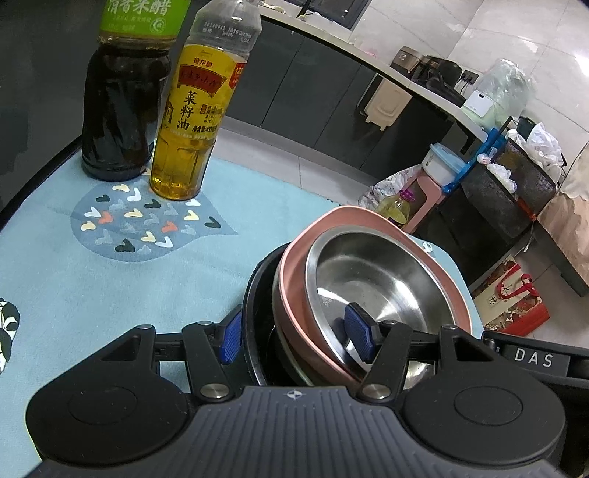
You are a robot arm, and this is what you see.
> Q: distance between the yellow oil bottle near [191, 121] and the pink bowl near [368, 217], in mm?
157 mm
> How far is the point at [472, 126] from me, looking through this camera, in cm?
92 cm
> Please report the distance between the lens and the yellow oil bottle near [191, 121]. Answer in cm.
19 cm
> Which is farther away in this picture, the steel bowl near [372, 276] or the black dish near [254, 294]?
The steel bowl
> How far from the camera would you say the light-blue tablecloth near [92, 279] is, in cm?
16 cm
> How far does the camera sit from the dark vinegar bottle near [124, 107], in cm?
18 cm
